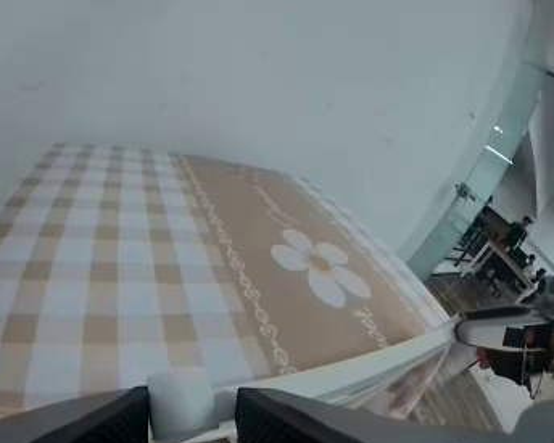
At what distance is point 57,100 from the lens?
1.411ft

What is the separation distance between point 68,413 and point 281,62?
33.63 inches

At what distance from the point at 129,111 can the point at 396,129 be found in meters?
1.05

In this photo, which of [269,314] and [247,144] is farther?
[247,144]

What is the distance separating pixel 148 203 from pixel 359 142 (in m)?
0.91

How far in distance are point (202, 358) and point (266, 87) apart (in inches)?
29.63

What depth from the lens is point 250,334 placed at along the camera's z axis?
0.22m

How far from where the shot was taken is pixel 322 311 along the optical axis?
306 mm

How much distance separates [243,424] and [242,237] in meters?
0.30

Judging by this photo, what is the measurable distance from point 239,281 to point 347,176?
909mm

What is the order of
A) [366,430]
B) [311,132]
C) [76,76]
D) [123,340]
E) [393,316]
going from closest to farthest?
[366,430]
[123,340]
[393,316]
[76,76]
[311,132]

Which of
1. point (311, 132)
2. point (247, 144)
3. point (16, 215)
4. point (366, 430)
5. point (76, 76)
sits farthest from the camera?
point (311, 132)

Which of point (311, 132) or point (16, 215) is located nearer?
point (16, 215)

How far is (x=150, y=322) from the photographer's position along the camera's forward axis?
18.0cm

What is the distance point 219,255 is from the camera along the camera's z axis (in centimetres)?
31.1

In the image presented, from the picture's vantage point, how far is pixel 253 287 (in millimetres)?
287

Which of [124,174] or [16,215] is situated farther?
[124,174]

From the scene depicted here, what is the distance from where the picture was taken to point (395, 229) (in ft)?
5.10

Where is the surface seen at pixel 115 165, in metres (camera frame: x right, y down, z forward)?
(-0.314, -0.129, 0.420)

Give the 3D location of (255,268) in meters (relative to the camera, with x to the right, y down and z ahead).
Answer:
(-0.027, 0.061, 0.321)

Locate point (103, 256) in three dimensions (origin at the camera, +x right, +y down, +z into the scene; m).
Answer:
(-0.186, 0.033, 0.217)

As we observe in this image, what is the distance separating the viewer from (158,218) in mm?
324

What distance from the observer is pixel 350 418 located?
6.6 centimetres
